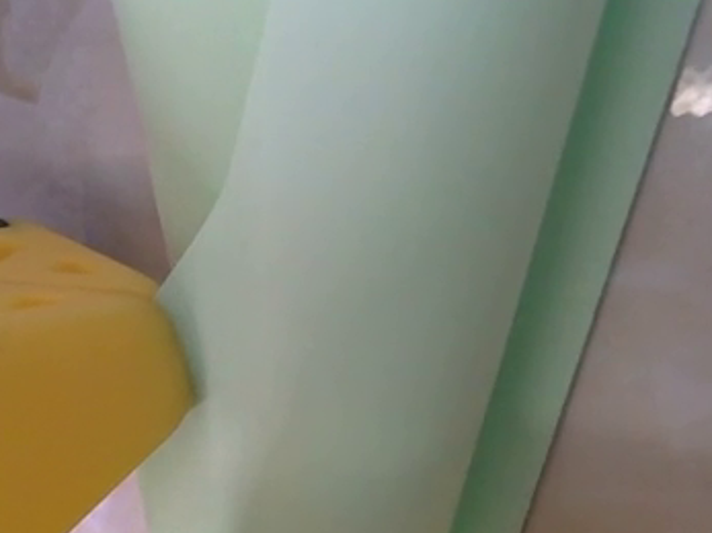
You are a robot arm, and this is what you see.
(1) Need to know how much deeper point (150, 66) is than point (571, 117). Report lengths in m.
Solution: The camera's distance to point (150, 66) is greater than its distance to point (571, 117) by 0.034 m.
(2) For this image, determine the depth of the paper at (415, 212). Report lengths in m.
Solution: The distance from the camera to the paper at (415, 212) comes out to 0.076 m.
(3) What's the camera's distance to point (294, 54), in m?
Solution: Point (294, 54) sits 0.079 m from the camera.
